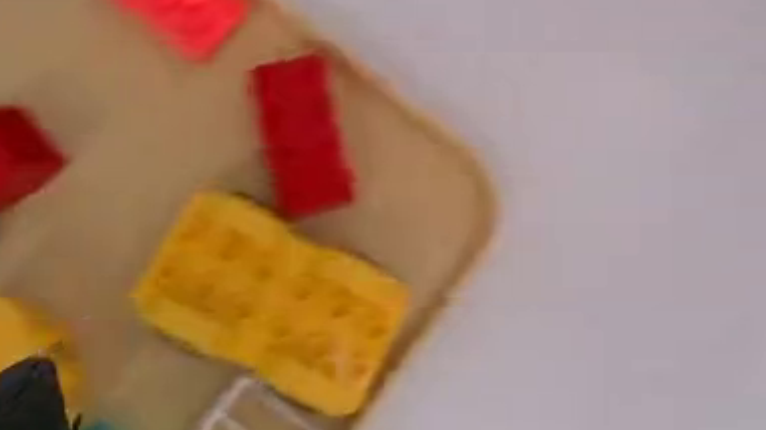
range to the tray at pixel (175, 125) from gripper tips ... 10.3 in
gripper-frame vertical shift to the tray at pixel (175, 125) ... down 3.1 in
